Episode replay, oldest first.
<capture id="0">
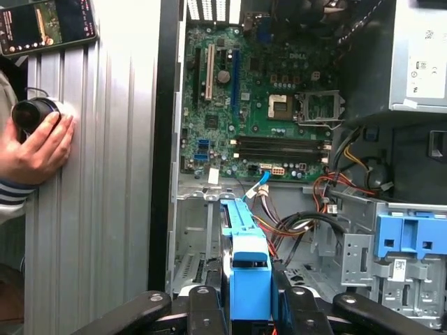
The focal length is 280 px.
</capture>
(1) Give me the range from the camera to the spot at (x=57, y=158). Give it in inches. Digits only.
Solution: 17.6
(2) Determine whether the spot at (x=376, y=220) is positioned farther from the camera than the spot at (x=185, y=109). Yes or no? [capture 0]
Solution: no
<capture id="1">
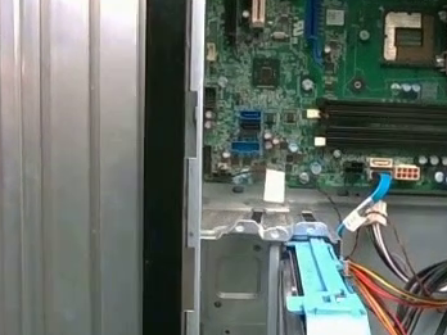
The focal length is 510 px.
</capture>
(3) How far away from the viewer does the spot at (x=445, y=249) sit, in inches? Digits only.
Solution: 15.9
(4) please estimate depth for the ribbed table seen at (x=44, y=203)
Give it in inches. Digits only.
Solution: 17.4
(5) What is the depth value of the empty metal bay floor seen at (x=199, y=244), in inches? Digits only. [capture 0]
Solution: 18.9
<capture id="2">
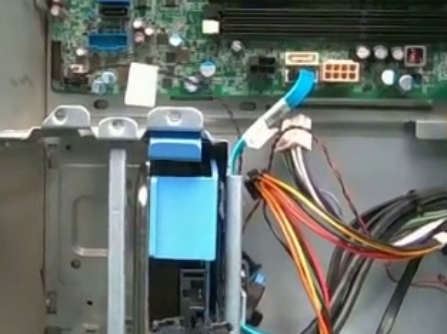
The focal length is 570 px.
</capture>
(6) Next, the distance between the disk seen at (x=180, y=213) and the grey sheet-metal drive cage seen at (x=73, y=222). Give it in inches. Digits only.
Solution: 6.9
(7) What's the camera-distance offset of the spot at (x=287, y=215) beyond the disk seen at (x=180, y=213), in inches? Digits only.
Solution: 3.8
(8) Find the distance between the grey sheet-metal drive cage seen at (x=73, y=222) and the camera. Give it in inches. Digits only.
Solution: 13.3
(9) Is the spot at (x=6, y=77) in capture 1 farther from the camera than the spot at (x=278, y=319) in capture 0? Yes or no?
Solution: yes
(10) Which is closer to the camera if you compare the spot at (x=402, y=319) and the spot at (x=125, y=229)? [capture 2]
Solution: spot at (x=125, y=229)
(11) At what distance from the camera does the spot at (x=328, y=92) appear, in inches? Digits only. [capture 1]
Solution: 15.7
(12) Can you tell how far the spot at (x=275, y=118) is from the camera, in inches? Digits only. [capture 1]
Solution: 15.9
